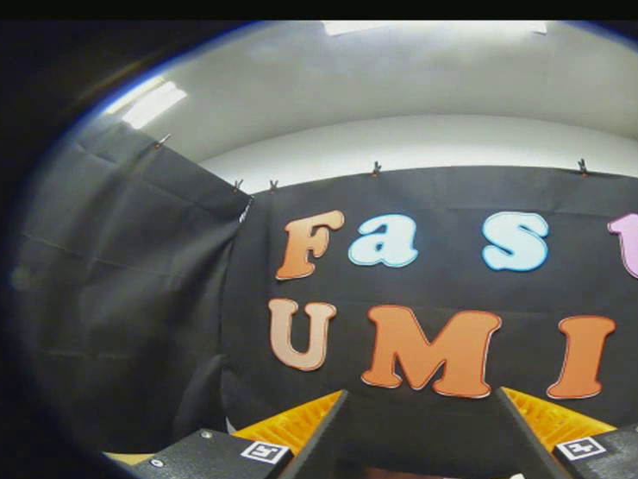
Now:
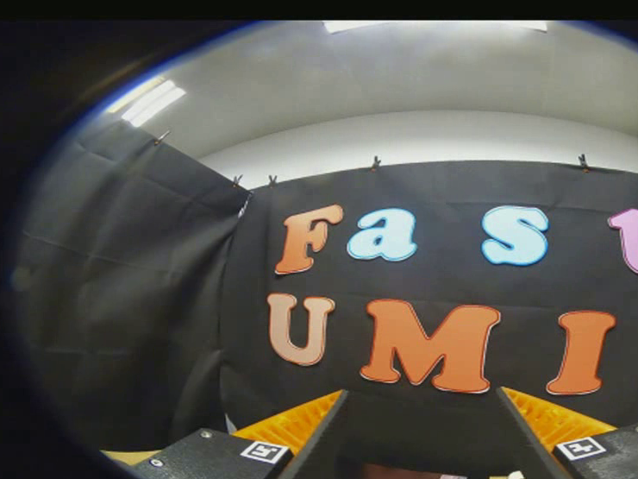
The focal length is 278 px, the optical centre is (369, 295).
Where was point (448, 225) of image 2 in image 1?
[449, 231]
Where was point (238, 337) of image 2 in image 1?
[239, 342]
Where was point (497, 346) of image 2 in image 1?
[497, 351]
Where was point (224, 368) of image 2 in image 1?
[225, 373]
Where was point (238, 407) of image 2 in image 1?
[239, 411]
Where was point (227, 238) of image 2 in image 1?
[228, 243]
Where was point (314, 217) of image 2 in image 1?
[315, 223]
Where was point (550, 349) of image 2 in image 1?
[550, 353]
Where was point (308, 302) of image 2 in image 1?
[309, 308]
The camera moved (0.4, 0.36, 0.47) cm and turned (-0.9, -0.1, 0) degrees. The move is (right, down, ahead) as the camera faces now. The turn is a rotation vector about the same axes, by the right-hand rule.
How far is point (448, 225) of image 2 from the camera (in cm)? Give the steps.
In image 1: (449, 231)
Lens distortion: too large to triangulate
Depth ≈ 61.7 cm
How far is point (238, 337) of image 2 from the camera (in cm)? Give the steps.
In image 1: (239, 342)
Lens distortion: too large to triangulate
Depth ≈ 88.0 cm
